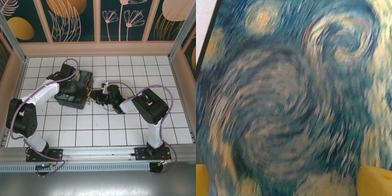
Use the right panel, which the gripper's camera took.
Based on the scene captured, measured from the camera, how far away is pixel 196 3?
210 mm

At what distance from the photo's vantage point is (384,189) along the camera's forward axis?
2.88 inches

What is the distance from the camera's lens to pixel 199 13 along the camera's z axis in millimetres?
209

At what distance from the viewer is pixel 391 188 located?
7.2cm

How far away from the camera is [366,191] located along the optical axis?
0.09m
